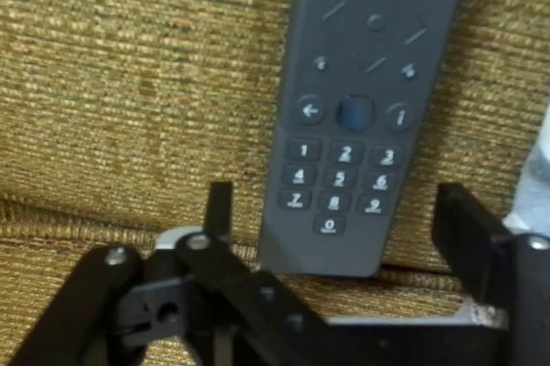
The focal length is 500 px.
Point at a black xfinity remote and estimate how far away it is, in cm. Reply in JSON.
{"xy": [355, 89], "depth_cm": 14.3}
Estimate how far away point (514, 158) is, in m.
0.175
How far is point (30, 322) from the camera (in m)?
0.218
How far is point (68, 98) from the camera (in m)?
0.171
